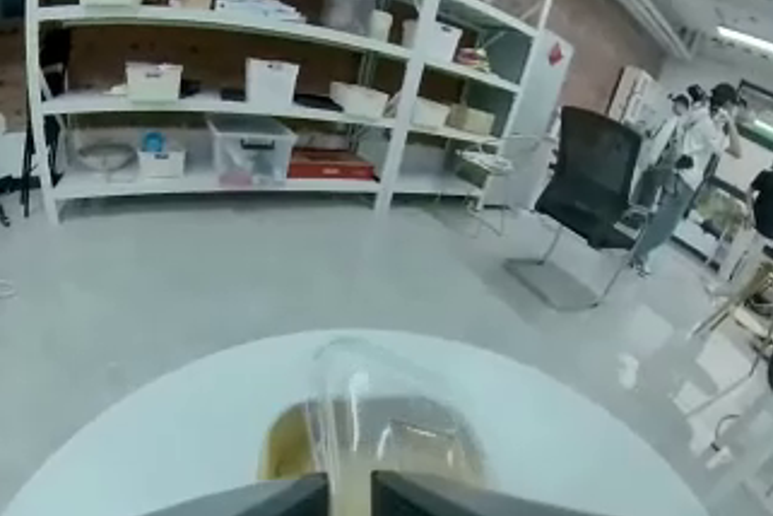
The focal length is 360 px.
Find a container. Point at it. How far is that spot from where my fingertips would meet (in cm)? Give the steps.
Where the fingertips would meet: at (367, 463), depth ≈ 11.0 cm
Container: at (251, 150), depth ≈ 173.4 cm
Ahead = object depth − fingertip depth = 173.4 − 11.0 = 162.4 cm
Right of the fingertips ≈ -46.7 cm
Down from the fingertips ≈ -79.0 cm
Total distance = √(ahead² + right² + down²) = √(162.4² + (-46.7)² + (-79.0)²) = 186.5 cm
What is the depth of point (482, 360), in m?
0.324
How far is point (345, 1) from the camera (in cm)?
164.3
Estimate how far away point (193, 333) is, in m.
1.202
